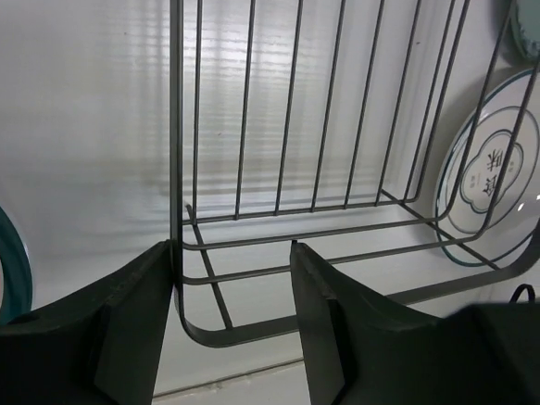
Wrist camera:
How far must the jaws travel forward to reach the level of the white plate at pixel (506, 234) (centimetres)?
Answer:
16.4 centimeters
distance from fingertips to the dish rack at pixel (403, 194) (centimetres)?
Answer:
24.2 centimeters
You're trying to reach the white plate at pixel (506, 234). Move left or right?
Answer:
Right
